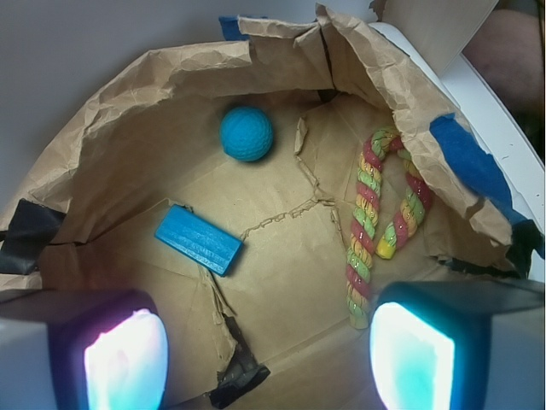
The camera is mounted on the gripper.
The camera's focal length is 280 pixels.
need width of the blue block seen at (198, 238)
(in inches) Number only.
1
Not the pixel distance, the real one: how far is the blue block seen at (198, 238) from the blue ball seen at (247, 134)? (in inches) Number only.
3
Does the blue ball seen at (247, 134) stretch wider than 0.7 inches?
yes
